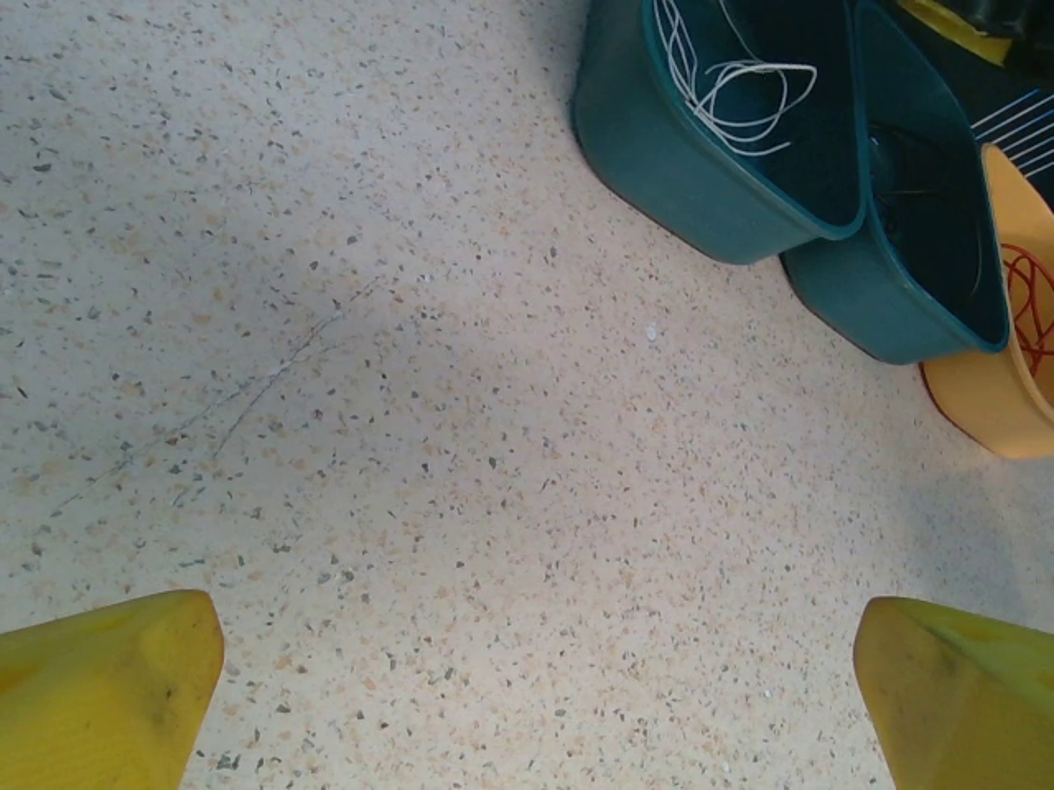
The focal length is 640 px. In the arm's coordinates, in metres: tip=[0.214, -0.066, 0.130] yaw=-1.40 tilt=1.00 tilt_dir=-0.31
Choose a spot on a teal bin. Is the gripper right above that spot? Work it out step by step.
Teal bin: pixel (741, 209)
Going straight down, the gripper lands at: (295, 631)
Offset right in the picture ≈ 0.169 m
Offset up in the picture ≈ 0.190 m
Picture right, in the arm's axes = (cos(yaw), sin(yaw)) = (cos(-1.40), sin(-1.40)) = (0.170, -0.985)
Picture up, in the arm's axes = (-sin(yaw), cos(yaw)) = (0.985, 0.170)
Move = offset right * picture right + offset up * picture up = 0.169 * (0.170, -0.985) + 0.190 * (0.985, 0.170) = (0.216, -0.134) m
Goal = tip + move = (0.214, -0.066) + (0.216, -0.134) = (0.430, -0.200) m
Distance to move = sqrt(0.216^2 + (-0.134)^2) = 0.254 m
Lined up (within 0.02 m)? 0.254 >= 0.02, so no
